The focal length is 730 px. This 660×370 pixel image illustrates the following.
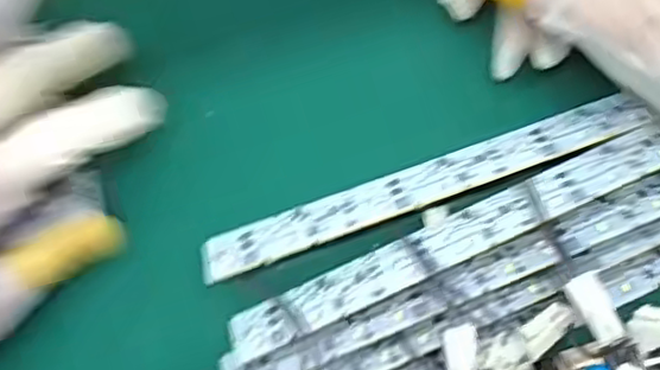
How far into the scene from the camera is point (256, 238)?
0.303 m

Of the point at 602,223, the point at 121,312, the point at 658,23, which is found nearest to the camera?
the point at 658,23

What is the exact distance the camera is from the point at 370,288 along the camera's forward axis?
285mm

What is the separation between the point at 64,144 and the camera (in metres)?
0.286

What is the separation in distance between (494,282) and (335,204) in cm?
7.3

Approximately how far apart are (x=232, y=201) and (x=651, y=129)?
0.643 ft

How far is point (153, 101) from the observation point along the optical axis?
1.000 feet

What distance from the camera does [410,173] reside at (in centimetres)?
30.8

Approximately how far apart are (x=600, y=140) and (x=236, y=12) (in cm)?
19.2

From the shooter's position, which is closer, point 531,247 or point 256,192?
point 531,247

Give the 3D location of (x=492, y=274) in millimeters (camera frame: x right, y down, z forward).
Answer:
(64, 35, 283)

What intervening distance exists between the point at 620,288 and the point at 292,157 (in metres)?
0.173

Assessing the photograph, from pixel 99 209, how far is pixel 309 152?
0.355 feet

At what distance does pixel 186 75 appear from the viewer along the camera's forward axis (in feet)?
1.203

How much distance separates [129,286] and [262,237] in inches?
2.87

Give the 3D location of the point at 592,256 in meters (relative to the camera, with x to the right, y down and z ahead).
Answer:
(0.106, 0.029, 0.284)

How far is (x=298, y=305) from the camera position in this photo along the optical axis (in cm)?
29.3

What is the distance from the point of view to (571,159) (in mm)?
291

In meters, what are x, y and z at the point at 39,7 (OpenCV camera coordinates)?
(-0.118, -0.073, 0.320)

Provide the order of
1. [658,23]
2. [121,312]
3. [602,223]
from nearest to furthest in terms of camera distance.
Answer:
[658,23] < [602,223] < [121,312]

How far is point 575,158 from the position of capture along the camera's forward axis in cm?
29.1

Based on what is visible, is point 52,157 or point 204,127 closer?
point 52,157

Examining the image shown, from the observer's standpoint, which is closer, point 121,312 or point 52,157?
point 52,157
